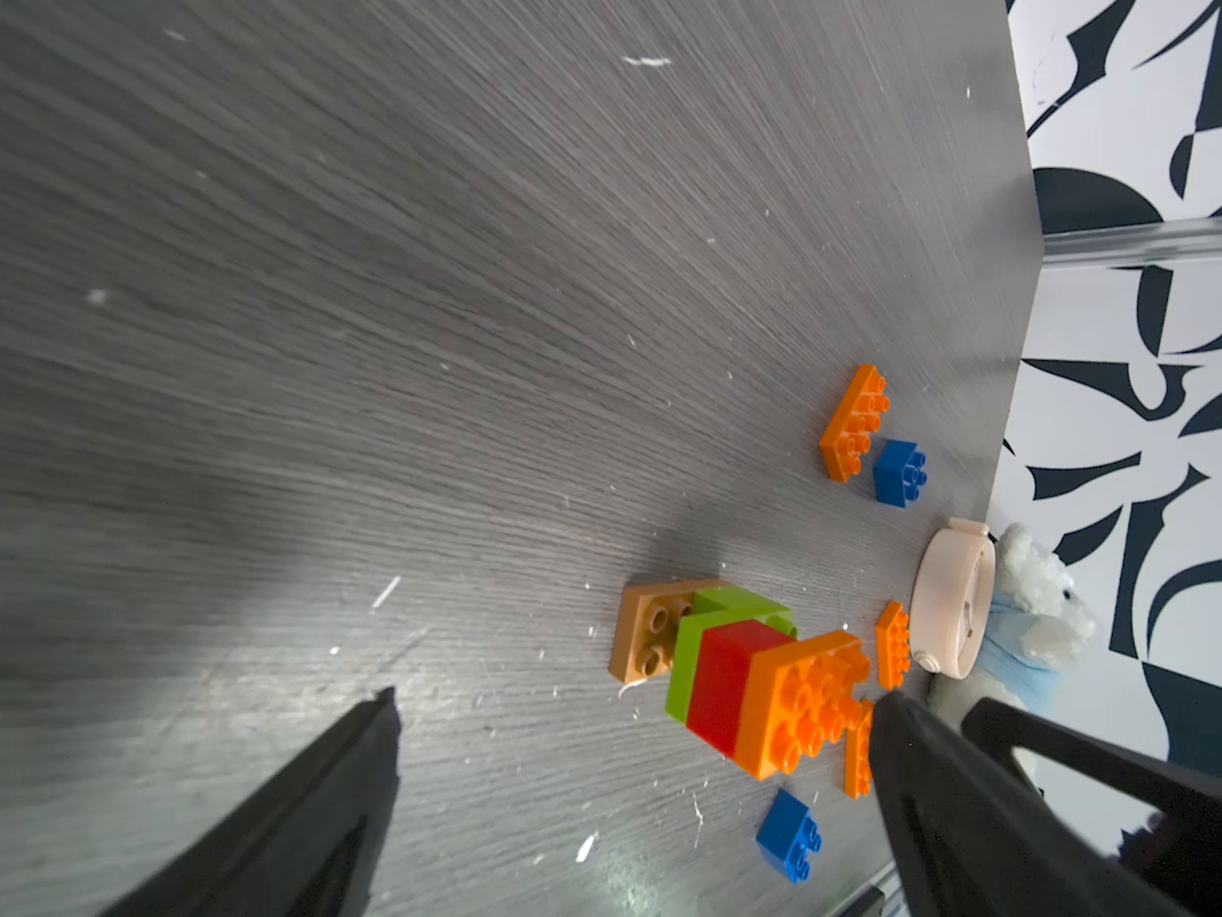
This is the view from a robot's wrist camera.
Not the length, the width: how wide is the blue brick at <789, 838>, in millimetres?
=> 38 millimetres
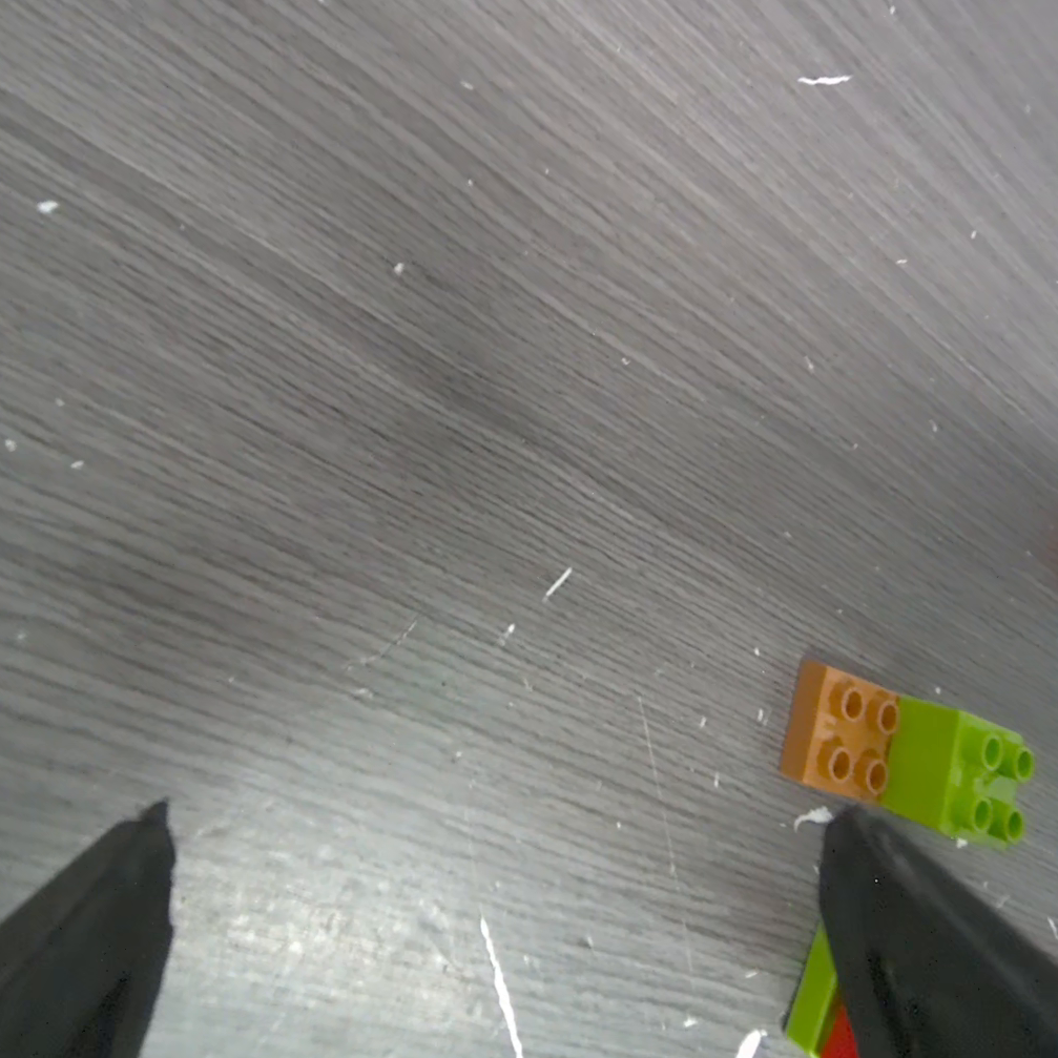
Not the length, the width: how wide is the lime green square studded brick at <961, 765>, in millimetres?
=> 37 millimetres
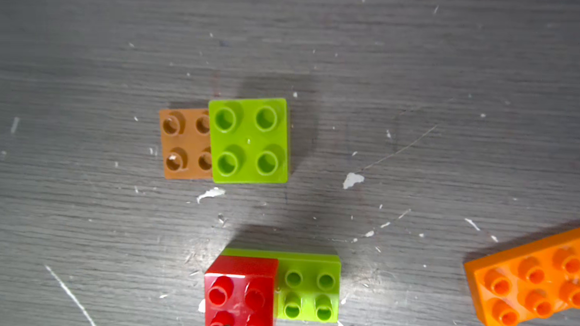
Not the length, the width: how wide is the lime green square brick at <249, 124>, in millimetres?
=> 31 millimetres
